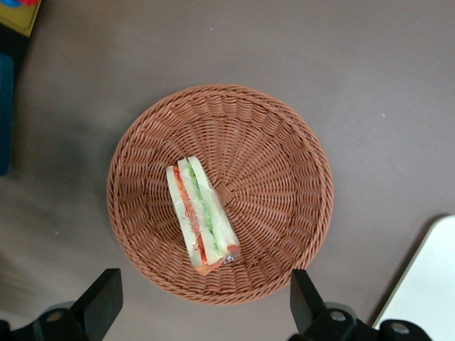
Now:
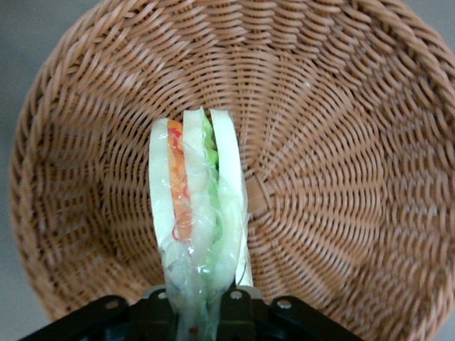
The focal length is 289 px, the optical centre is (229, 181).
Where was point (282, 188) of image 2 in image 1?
[236, 186]
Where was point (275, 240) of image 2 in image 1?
[240, 212]
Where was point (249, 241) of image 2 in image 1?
[228, 216]
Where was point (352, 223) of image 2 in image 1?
[277, 195]
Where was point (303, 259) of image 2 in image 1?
[258, 219]
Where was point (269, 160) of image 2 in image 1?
[226, 174]
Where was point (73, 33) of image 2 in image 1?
[121, 144]
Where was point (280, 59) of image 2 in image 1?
[219, 122]
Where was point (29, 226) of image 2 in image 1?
[122, 232]
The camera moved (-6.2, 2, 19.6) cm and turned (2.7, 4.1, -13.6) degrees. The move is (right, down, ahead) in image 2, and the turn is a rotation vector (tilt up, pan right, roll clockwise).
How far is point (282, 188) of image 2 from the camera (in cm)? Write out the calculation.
Same point in image 1: (236, 186)
Lens distortion: small
Corrected for the turn = (236, 186) rotated by (-2.7, -4.1, 13.6) degrees = (213, 199)
Shift in x = 213 - 282 = -69 px
Pixels from centre = 213 - 229 = -16 px
Depth = (focal length * move right - pixels from centre * move ahead) / shift = (289 * (-6.2) - (-16) * 19.6) / (-69) = (-1791.8 - (-313.6)) / (-69) = -1478.2 / (-69) = 21.4 cm
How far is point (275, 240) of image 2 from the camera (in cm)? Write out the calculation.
Same point in image 1: (240, 212)
Lens distortion: small
Corrected for the turn = (240, 212) rotated by (-2.7, -4.1, 13.6) degrees = (210, 225)
Shift in x = 210 - 275 = -65 px
Pixels from centre = 210 - 229 = -19 px
Depth = (focal length * move right - pixels from centre * move ahead) / shift = (289 * (-6.2) - (-19) * 19.6) / (-65) = (-1791.8 - (-372.4)) / (-65) = -1419.4 / (-65) = 21.8 cm
